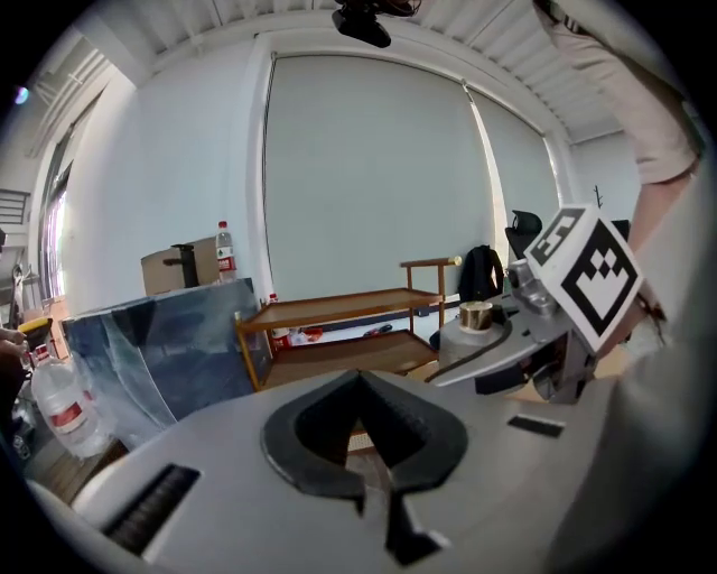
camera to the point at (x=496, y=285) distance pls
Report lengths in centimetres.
105.6 cm

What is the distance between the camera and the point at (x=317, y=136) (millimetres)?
806 mm

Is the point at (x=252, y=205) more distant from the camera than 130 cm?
no

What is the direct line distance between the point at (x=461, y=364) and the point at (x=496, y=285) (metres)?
1.338 m

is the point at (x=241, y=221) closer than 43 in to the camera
yes

